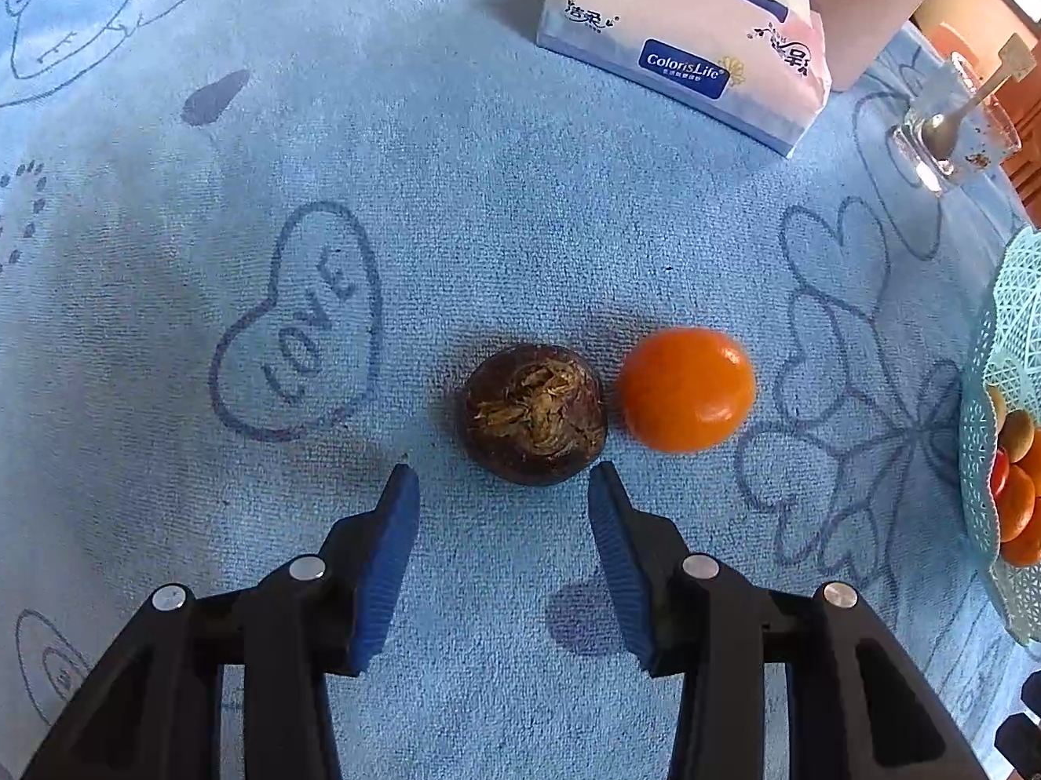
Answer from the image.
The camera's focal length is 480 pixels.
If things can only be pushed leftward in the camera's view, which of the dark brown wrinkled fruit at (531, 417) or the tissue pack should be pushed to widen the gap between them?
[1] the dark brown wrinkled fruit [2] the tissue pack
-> [1]
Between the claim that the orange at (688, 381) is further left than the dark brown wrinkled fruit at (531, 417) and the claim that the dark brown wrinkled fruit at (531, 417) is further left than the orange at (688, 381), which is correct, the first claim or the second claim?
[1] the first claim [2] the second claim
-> [2]
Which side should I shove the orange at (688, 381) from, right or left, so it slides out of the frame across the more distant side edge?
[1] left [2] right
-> [2]
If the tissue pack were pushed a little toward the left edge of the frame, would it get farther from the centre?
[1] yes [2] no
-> [2]
